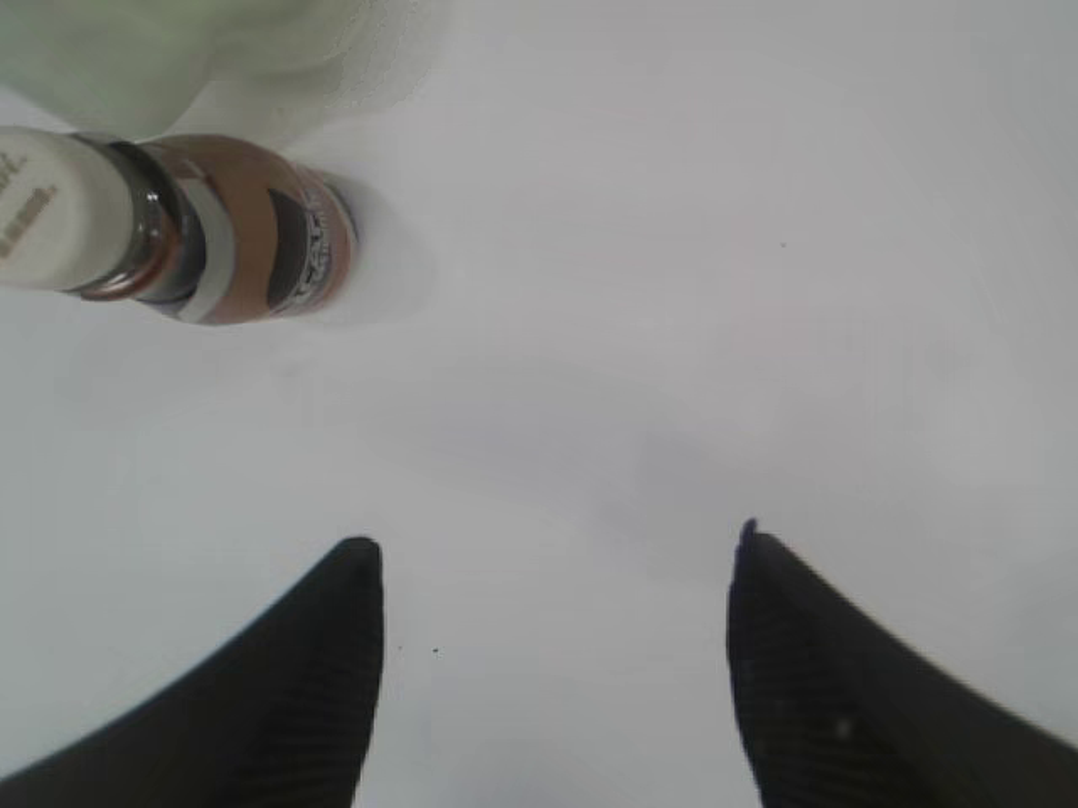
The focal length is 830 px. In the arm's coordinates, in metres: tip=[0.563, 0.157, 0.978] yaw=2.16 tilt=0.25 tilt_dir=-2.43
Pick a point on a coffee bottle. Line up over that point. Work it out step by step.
Coffee bottle: at (204, 236)
Going straight down, the gripper lands at: (563, 394)
Offset right in the picture ≈ -0.091 m
Offset up in the picture ≈ 0.055 m
Picture right, in the arm's axes = (cos(yaw), sin(yaw)) = (cos(2.16), sin(2.16)) = (-0.556, 0.831)
Picture up, in the arm's axes = (-sin(yaw), cos(yaw)) = (-0.831, -0.556)
Move = offset right × picture right + offset up × picture up = -0.091 × (-0.556, 0.831) + 0.055 × (-0.831, -0.556) = (0.005, -0.106) m
Goal = tip + move = (0.563, 0.157) + (0.005, -0.106) = (0.568, 0.051) m
Length of the move = √(0.005² + (-0.106)²) = 0.106 m
Lined up before the move (within 0.02 m)? 0.106 ≥ 0.02, so no
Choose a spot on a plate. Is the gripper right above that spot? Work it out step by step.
Plate: at (170, 51)
Going straight down, the gripper lands at: (563, 394)
Offset right in the picture ≈ -0.147 m
Offset up in the picture ≈ 0.129 m
Picture right, in the arm's axes = (cos(yaw), sin(yaw)) = (cos(2.16), sin(2.16)) = (-0.556, 0.831)
Picture up, in the arm's axes = (-sin(yaw), cos(yaw)) = (-0.831, -0.556)
Move = offset right × picture right + offset up × picture up = -0.147 × (-0.556, 0.831) + 0.129 × (-0.831, -0.556) = (-0.025, -0.194) m
Goal = tip + move = (0.563, 0.157) + (-0.025, -0.194) = (0.538, -0.037) m
Length of the move = √((-0.025)² + (-0.194)²) = 0.196 m
Lined up (within 0.02 m)? 0.196 ≥ 0.02, so no
